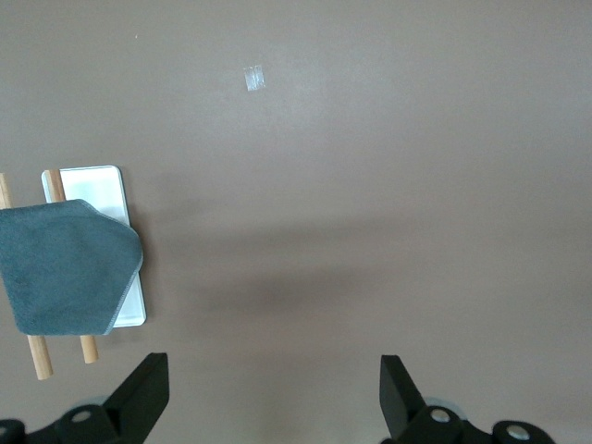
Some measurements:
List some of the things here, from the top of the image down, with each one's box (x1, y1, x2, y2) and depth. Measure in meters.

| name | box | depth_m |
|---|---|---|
| clear tape piece | [244, 65, 265, 92] | 0.485 |
| white plastic tray | [42, 166, 146, 327] | 0.505 |
| wooden stick | [45, 169, 98, 364] | 0.406 |
| wooden stick | [0, 173, 53, 380] | 0.418 |
| blue cloth | [0, 200, 142, 336] | 0.417 |

